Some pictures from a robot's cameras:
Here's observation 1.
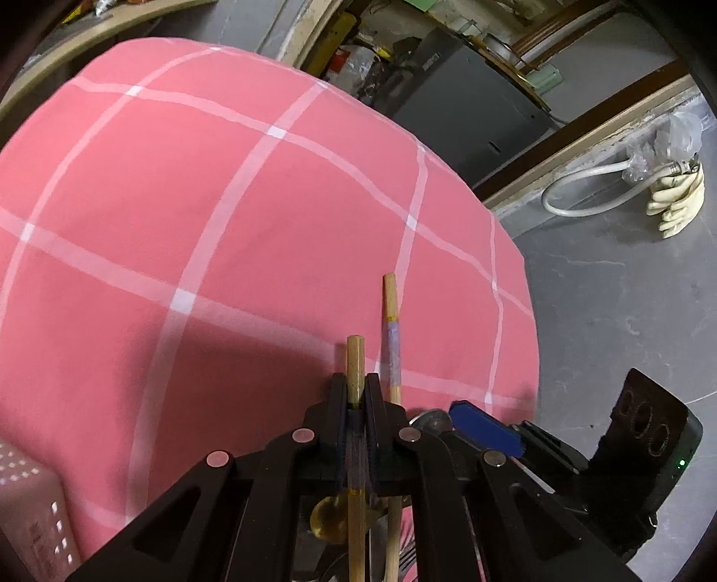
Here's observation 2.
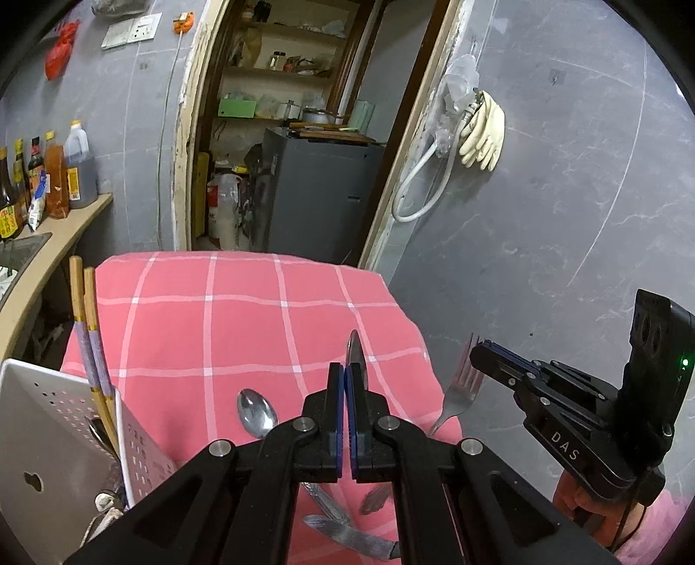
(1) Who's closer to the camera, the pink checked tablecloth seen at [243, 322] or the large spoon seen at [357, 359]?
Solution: large spoon
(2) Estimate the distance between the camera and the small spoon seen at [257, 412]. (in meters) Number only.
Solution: 0.237
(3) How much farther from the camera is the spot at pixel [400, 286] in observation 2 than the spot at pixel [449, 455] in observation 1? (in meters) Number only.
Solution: 1.024
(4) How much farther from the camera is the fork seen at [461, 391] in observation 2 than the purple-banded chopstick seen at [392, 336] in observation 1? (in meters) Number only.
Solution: 0.041
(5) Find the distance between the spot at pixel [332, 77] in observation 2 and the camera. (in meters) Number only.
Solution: 1.436
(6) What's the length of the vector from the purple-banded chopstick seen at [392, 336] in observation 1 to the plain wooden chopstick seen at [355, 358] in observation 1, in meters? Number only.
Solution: 0.031
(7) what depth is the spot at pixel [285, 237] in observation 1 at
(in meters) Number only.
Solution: 0.125
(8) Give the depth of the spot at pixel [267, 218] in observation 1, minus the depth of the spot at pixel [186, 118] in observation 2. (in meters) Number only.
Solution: -0.377
